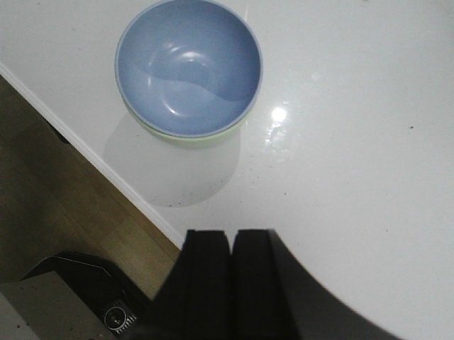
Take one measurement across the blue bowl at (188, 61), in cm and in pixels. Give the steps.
True size ≈ 13.3 cm
Edges: (115, 69), (261, 69)
Size in the image = 261 - 115 = 146 px
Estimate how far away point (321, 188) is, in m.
0.360
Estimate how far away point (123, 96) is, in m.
0.312
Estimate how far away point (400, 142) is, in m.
0.385
